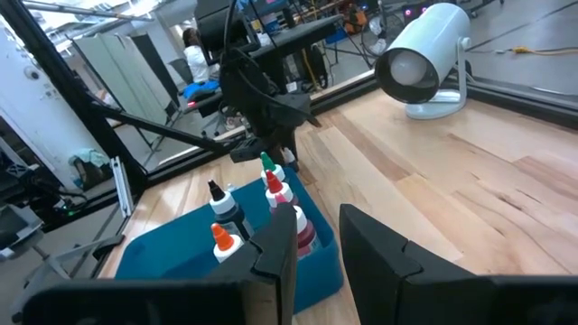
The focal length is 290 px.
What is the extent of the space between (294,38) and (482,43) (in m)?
2.873

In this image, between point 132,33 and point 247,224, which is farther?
point 132,33

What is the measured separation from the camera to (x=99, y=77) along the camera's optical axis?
3.837 m

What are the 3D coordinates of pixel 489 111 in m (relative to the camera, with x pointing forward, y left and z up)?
(0.471, -0.323, 0.087)

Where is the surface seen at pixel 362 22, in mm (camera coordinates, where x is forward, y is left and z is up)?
(4236, -1054, 2074)

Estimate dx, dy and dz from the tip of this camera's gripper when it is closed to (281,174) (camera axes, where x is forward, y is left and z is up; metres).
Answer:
(0.243, 0.021, 0.007)

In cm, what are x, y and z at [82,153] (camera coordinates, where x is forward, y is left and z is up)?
(358.7, 255.4, 13.8)

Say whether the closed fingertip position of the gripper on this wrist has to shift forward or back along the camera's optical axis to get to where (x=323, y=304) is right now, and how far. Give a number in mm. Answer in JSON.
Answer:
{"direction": "forward", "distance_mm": 182}

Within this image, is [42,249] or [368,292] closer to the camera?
[368,292]

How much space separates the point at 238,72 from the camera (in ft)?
1.236

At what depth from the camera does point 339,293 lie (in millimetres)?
296

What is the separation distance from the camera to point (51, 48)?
0.601 metres

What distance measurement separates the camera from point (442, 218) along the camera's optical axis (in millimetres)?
327

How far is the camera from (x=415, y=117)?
0.539m

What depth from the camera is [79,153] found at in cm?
360.9

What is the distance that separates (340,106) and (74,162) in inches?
159.14

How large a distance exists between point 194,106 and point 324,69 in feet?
3.098

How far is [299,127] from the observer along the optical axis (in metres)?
0.712

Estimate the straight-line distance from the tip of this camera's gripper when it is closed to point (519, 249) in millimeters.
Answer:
259

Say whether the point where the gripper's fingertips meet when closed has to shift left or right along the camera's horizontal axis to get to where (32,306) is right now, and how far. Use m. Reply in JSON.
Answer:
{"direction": "left", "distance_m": 0.042}

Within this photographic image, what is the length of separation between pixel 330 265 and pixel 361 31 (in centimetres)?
433.6

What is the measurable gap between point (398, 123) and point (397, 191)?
0.206 meters

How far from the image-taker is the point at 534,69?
2359 millimetres

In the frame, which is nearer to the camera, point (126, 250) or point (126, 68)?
point (126, 250)

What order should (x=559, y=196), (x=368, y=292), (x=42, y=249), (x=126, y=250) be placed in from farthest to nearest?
1. (x=42, y=249)
2. (x=126, y=250)
3. (x=559, y=196)
4. (x=368, y=292)

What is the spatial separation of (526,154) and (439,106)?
0.186m

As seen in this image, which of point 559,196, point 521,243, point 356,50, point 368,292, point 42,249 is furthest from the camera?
point 356,50
